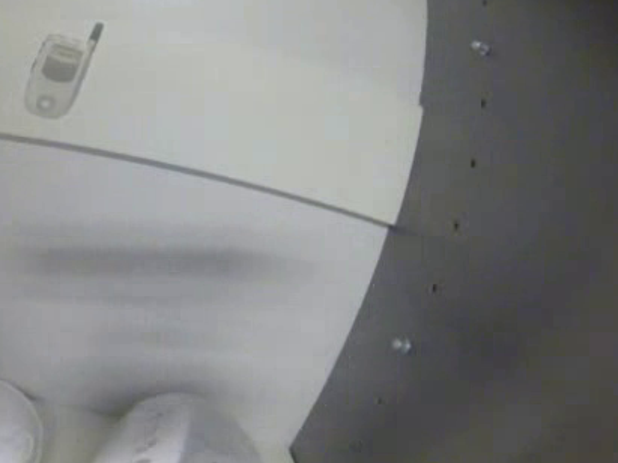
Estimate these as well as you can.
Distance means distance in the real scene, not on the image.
The distance separating the point at (176, 301) and the point at (221, 238) is roughly 1.7 inches.
In camera coordinates, the point at (230, 3) has a depth of 8.7 inches.
The range from the camera to the point at (149, 296) is 9.0 inches.
The camera is separated from the point at (221, 238) by 9.2 inches.
Measured from the camera, the point at (205, 232) is 9.1 inches away.
The real-world distance between the point at (149, 296) and the point at (390, 21) is approximately 8.4 inches.
The point at (390, 21) appears at a camera distance of 9.7 inches.
